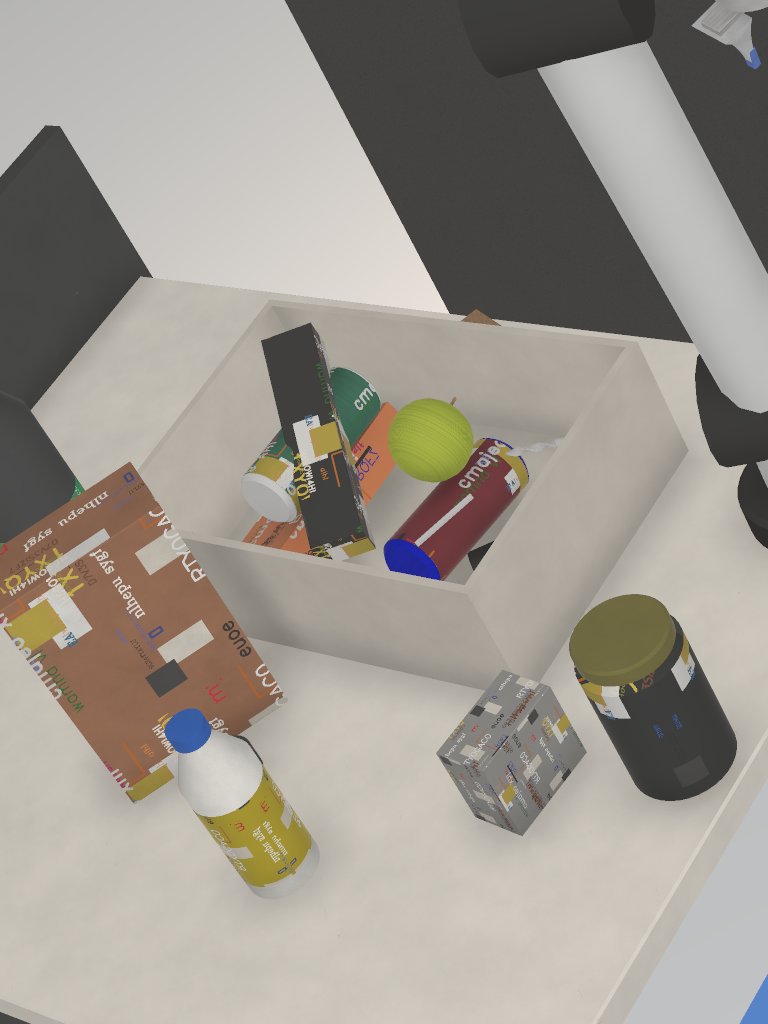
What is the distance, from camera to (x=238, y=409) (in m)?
2.262

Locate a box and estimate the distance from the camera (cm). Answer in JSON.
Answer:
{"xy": [512, 752], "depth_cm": 187.5}

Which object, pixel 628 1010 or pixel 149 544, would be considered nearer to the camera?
pixel 628 1010

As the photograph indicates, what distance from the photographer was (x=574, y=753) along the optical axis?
192.5cm

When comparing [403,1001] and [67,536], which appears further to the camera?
[67,536]

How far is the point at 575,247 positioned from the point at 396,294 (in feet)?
3.267

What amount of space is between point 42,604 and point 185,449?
29.4 cm

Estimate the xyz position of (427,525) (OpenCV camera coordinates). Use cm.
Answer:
(3.3, 1.0, 206.8)

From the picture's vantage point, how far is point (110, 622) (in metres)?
1.997

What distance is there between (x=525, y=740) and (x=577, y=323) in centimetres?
108.7

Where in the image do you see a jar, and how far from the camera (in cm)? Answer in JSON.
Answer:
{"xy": [652, 697], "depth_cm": 179.2}

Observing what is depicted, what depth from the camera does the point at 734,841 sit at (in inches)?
111.79

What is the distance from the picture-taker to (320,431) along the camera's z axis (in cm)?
211.5

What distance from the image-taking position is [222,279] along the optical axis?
398.3 cm

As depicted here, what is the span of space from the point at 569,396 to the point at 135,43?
8.618ft

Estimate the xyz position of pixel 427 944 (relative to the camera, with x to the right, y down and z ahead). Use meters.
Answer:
(0.030, 0.301, 1.870)

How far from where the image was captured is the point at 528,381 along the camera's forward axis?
215.2 centimetres

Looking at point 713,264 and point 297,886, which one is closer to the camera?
point 713,264

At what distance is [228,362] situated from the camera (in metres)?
2.244
